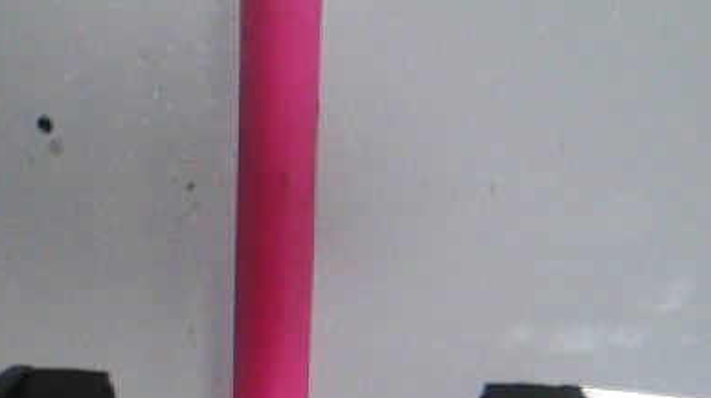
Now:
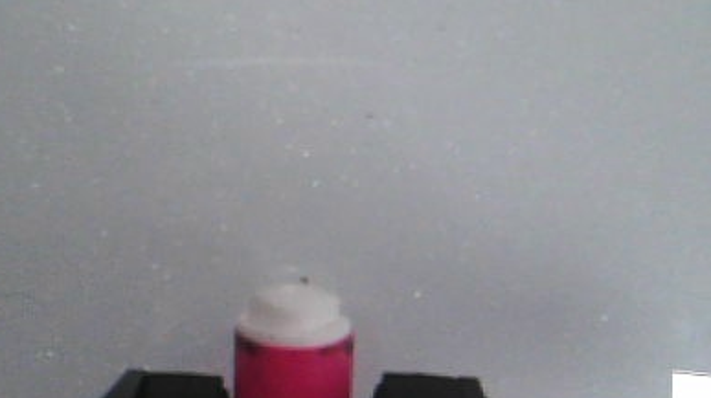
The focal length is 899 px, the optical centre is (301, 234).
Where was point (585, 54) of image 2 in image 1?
out of view
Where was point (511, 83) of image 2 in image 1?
out of view
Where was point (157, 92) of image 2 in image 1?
out of view
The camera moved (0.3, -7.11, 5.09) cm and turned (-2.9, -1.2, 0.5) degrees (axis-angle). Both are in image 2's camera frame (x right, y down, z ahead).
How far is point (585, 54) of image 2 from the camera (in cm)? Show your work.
Same point in image 1: out of view, so can't triangulate
Estimated depth: about 12.4 cm
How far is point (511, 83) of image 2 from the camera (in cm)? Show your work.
Same point in image 1: out of view, so can't triangulate
Estimated depth: about 12.5 cm
